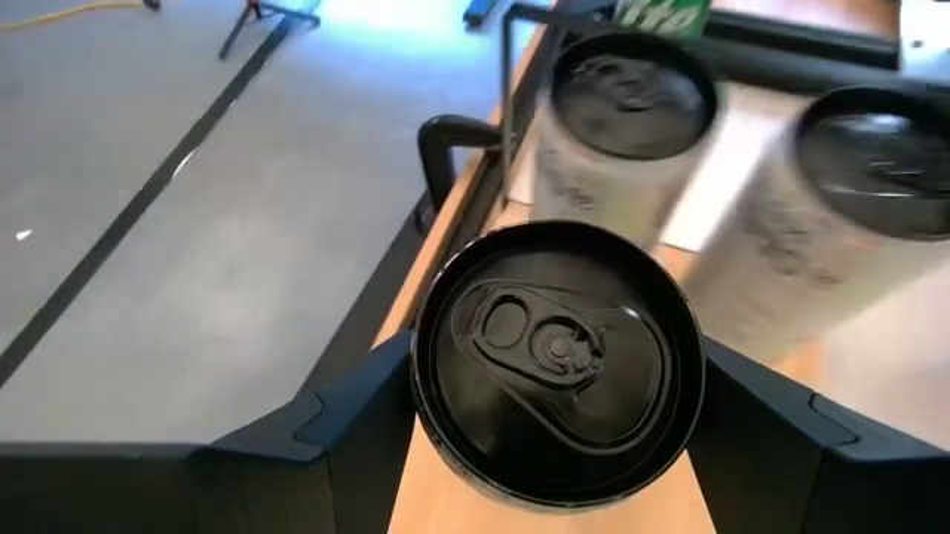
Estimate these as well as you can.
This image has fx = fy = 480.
Query: Align with the can at [833, 232]: left or right?
Result: Right.
